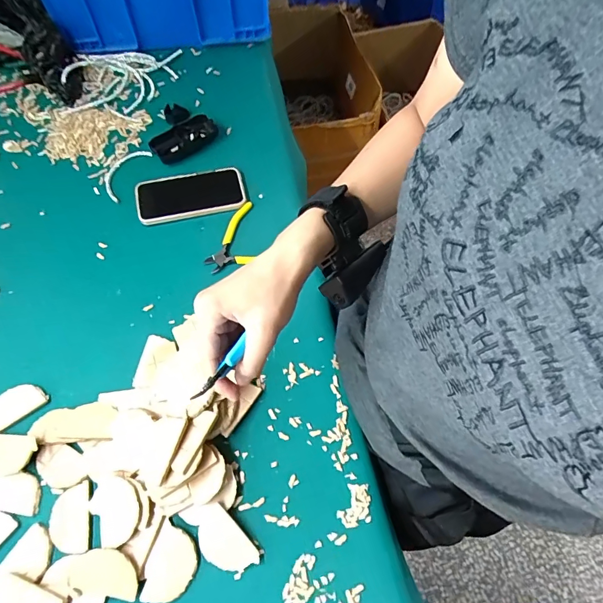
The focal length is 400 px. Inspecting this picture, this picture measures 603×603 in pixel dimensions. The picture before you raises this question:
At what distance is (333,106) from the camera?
1518 millimetres

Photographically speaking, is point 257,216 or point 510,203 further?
point 257,216

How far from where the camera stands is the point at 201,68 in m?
0.744

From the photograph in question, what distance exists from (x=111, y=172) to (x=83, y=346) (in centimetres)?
29.5

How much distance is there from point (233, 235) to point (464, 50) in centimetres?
39.9

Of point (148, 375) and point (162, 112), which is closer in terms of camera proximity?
point (148, 375)

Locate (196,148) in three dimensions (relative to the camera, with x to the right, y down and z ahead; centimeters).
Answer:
(-17.2, -25.0, 65.7)

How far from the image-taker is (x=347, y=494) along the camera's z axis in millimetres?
448

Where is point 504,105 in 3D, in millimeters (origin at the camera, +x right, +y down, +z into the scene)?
(89, -86, 178)

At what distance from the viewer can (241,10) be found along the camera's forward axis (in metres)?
0.716

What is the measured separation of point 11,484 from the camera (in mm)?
440

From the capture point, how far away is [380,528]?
432 millimetres

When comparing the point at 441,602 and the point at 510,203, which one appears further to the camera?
the point at 441,602

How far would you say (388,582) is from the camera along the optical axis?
1.343 feet

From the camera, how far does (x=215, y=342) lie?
0.974 feet

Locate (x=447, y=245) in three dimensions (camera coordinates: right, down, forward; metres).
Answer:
(0.074, -0.028, 0.204)

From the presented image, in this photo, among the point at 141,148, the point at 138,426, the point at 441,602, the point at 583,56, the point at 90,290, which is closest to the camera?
the point at 583,56

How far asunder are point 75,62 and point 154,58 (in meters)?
0.139

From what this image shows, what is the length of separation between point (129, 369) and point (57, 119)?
0.480 meters

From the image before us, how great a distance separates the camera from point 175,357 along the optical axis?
1.609ft

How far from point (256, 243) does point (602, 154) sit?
1.591ft

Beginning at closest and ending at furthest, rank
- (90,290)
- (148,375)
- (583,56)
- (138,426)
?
(583,56) → (138,426) → (148,375) → (90,290)

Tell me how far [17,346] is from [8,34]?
623 mm
